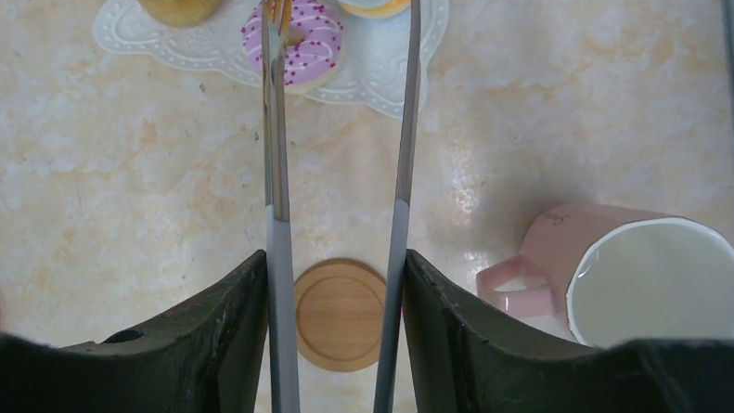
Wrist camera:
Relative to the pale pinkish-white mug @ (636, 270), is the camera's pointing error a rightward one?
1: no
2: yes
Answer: 1
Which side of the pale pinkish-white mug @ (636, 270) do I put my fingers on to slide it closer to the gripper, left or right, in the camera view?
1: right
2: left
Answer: 1
